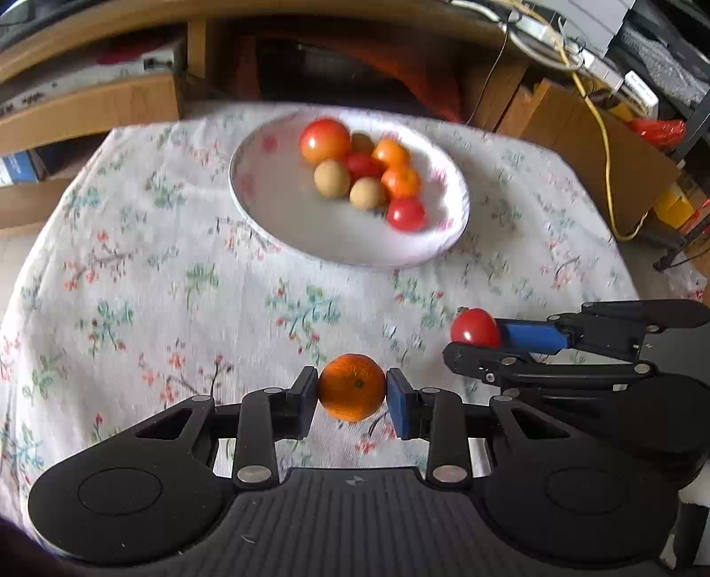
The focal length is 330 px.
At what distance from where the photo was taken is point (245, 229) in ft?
0.740

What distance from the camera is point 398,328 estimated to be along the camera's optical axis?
215 millimetres

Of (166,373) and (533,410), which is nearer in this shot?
(533,410)

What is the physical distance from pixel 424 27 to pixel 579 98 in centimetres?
22.6

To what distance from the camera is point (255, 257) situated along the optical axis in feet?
0.707

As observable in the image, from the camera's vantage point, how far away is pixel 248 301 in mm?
201

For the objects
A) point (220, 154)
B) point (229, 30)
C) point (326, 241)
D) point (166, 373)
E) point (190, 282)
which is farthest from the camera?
point (229, 30)

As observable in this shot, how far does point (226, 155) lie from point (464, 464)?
0.963 feet

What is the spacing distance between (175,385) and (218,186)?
0.520 ft

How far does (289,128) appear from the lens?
0.839 feet

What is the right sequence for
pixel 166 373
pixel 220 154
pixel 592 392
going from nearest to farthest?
pixel 592 392, pixel 166 373, pixel 220 154

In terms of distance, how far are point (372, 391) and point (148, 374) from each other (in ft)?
0.422

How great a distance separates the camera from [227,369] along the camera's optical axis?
17.8 cm

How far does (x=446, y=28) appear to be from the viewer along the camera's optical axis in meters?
0.261

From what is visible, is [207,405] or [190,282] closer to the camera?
[207,405]

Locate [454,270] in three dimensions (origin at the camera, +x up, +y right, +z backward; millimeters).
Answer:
(22, 77, -245)

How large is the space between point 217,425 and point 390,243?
0.180m

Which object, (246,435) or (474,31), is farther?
(474,31)

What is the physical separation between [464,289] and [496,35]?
0.311 meters

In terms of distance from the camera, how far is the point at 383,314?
21.8 centimetres

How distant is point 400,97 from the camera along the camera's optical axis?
40.4cm

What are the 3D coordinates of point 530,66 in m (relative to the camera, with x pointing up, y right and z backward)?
(0.340, 0.257, -0.343)

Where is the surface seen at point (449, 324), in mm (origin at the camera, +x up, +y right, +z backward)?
(-17, 66, -224)
